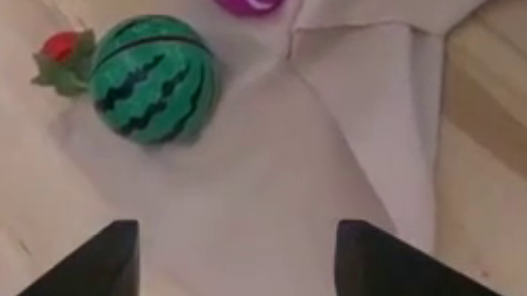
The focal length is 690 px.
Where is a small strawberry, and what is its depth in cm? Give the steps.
Location: (64, 58)
Edge pixels: (56, 90), (68, 30)
Size in the image = √((68 - 56)² + (90 - 30)²) = 61 px
True size ≈ 3.3 cm
Distance = focal length × true size / size in the image = 690 × 3.3 / 61 = 37.3 cm
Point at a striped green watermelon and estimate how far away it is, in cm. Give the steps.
Location: (153, 72)
Edge pixels: (89, 79), (216, 79)
Size in the image = 216 - 89 = 127 px
True size ≈ 5.9 cm
Distance = focal length × true size / size in the image = 690 × 5.9 / 127 = 32.1 cm
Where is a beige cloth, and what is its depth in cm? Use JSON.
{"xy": [307, 157], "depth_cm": 33.3}
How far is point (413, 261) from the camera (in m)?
0.089
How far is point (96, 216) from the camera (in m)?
0.359
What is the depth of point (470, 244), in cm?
30.7
